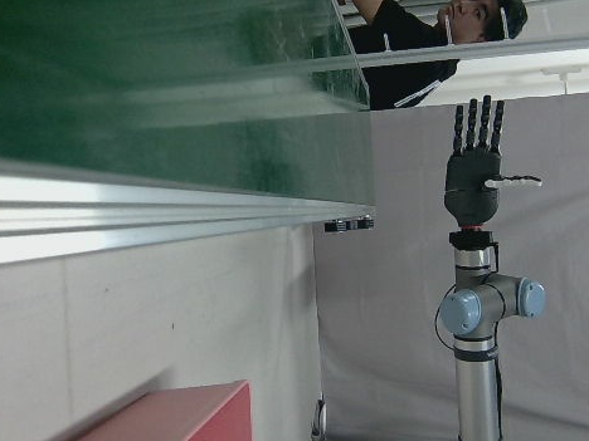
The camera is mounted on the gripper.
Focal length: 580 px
Is the gap between the camera and pixel x=388, y=240 smaller than 310 centimeters?
(1) Yes (2) No

1

Please report the distance between the lens and pixel x=235, y=410.
(1) 61.7 centimeters (2) 90.3 centimeters (3) 42.1 centimeters (4) 132.3 centimeters

1

Say whether pixel x=248, y=280 sits closer to the lens than pixel x=22, y=3 does.
(1) Yes (2) No

2

Please compare pixel x=404, y=307 and pixel x=86, y=397 and say which is nearer to the camera.
(1) pixel x=404, y=307 (2) pixel x=86, y=397

2

Would you say pixel x=544, y=45 sits under 300 centimeters away from the camera?
(1) No (2) Yes

2

